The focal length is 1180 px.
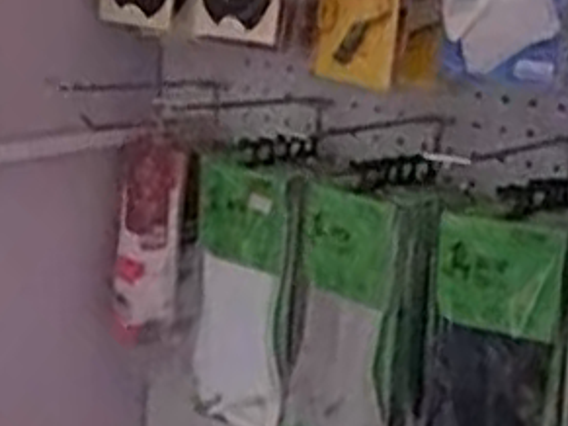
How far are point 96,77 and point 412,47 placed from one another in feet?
1.097

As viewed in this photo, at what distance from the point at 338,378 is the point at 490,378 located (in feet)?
0.471

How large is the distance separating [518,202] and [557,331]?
10.6cm

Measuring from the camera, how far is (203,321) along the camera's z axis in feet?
3.604

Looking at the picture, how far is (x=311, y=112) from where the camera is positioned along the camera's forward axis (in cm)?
106.4

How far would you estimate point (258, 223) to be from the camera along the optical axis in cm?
103.0

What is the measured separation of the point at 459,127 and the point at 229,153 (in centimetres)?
20.7

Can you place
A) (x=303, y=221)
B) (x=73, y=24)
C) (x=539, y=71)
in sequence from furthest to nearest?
(x=73, y=24), (x=303, y=221), (x=539, y=71)

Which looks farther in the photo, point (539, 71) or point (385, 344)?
point (385, 344)

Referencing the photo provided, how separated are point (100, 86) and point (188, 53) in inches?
4.05

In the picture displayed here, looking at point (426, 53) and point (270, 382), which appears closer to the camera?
point (426, 53)

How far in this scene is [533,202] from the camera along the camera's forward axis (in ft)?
2.888

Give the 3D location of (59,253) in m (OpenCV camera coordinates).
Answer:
(-0.230, 0.040, 1.227)

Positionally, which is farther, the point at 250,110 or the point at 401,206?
the point at 250,110

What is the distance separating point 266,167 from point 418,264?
0.574 feet

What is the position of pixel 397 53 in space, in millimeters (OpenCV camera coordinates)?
(86, -121, 891)

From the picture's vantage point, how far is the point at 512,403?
0.875 m

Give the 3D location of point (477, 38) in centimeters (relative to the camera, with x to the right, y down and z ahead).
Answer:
(15.1, -13.6, 90.8)

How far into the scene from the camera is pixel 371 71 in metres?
0.881

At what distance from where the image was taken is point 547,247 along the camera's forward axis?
840mm

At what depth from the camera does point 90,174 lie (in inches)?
47.34

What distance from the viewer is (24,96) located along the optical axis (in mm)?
1045

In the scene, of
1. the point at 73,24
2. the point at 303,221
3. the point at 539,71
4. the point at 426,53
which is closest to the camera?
the point at 539,71
